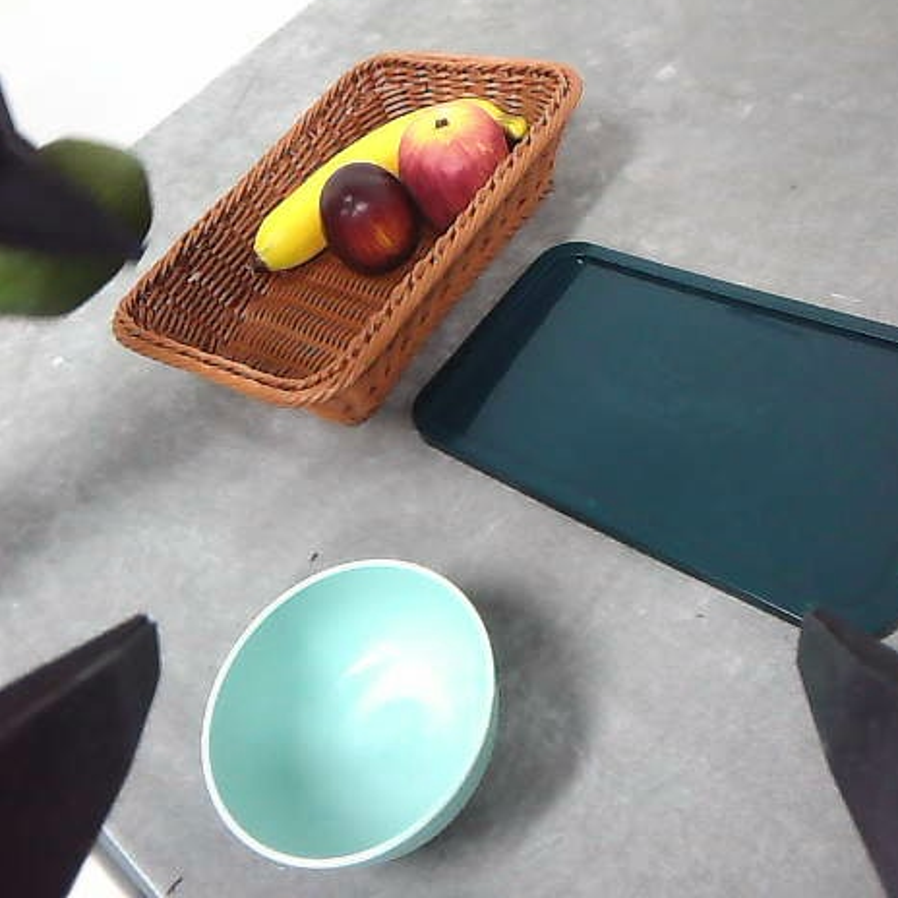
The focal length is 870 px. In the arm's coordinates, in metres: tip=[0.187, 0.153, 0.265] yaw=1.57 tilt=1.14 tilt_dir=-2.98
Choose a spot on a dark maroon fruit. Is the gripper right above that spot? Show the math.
Dark maroon fruit: at (366, 213)
Spot straight below the gripper: below the picture
Offset right in the picture ~ -0.125 m
Offset up in the picture ~ 0.389 m
Picture right, in the arm's axes = (cos(yaw), sin(yaw)) = (cos(1.57), sin(1.57)) = (0.001, 1.000)
Picture up, in the arm's axes = (-sin(yaw), cos(yaw)) = (-1.000, 0.001)
Move = offset right * picture right + offset up * picture up = -0.125 * (0.001, 1.000) + 0.389 * (-1.000, 0.001) = (-0.389, -0.125) m
Target = tip + move = (0.187, 0.153) + (-0.389, -0.125) = (-0.202, 0.028) m
Length of the move = sqrt((-0.389)**2 + (-0.125)**2) = 0.409 m
Lined up (within 0.02 m)? 0.409 >= 0.02, so no
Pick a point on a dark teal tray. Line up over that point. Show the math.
Dark teal tray: at (713, 424)
Spot straight below the gripper: below the picture
Offset right in the picture ~ 0.044 m
Offset up in the picture ~ 0.231 m
Picture right, in the arm's axes = (cos(yaw), sin(yaw)) = (cos(1.57), sin(1.57)) = (0.001, 1.000)
Picture up, in the arm's axes = (-sin(yaw), cos(yaw)) = (-1.000, 0.001)
Move = offset right * picture right + offset up * picture up = 0.044 * (0.001, 1.000) + 0.231 * (-1.000, 0.001) = (-0.231, 0.044) m
Target = tip + move = (0.187, 0.153) + (-0.231, 0.044) = (-0.044, 0.197) m
Length of the move = sqrt((-0.231)**2 + 0.044**2) = 0.235 m
Already lined up (within 0.02 m)? 0.235 >= 0.02, so no
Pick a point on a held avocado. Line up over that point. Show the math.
Held avocado: at (33, 279)
Spot straight below the gripper: below the picture
Offset right in the picture ~ -0.205 m
Offset up in the picture ~ 0.221 m
Picture right, in the arm's axes = (cos(yaw), sin(yaw)) = (cos(1.57), sin(1.57)) = (0.001, 1.000)
Picture up, in the arm's axes = (-sin(yaw), cos(yaw)) = (-1.000, 0.001)
Move = offset right * picture right + offset up * picture up = -0.205 * (0.001, 1.000) + 0.221 * (-1.000, 0.001) = (-0.221, -0.205) m
Target = tip + move = (0.187, 0.153) + (-0.221, -0.205) = (-0.034, -0.052) m
Length of the move = sqrt((-0.221)**2 + (-0.205)**2) = 0.301 m
Already lined up (within 0.02 m)? 0.301 >= 0.02, so no
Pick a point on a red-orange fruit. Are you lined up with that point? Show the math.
Red-orange fruit: at (449, 157)
Spot straight below the gripper: below the picture
Offset right in the picture ~ -0.070 m
Offset up in the picture ~ 0.410 m
Picture right, in the arm's axes = (cos(yaw), sin(yaw)) = (cos(1.57), sin(1.57)) = (0.001, 1.000)
Picture up, in the arm's axes = (-sin(yaw), cos(yaw)) = (-1.000, 0.001)
Move = offset right * picture right + offset up * picture up = -0.070 * (0.001, 1.000) + 0.410 * (-1.000, 0.001) = (-0.410, -0.070) m
Target = tip + move = (0.187, 0.153) + (-0.410, -0.070) = (-0.223, 0.083) m
Length of the move = sqrt((-0.410)**2 + (-0.070)**2) = 0.416 m
Lined up (within 0.02 m)? 0.416 >= 0.02, so no
